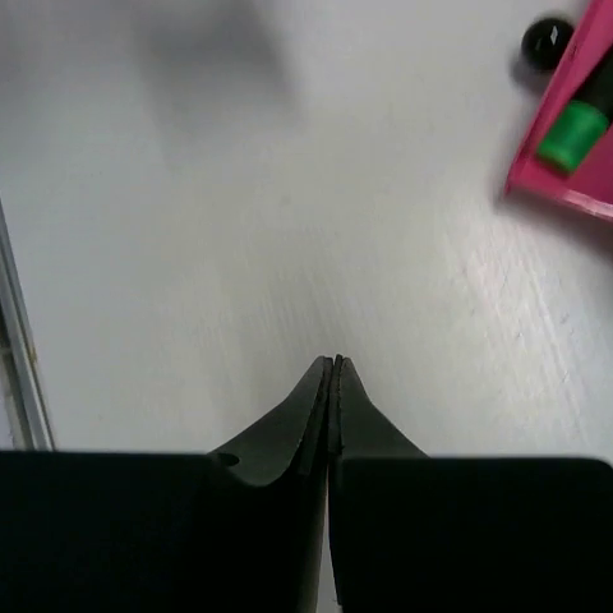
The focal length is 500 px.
the green cap width, estimated - 2.4 cm
length of the green cap - 3.7 cm
the green cap depth from viewpoint - 27.5 cm
